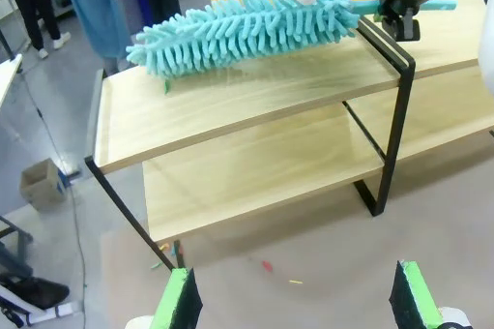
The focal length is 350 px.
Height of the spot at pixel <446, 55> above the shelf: 0.0 cm
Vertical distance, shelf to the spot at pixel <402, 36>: 8.7 cm
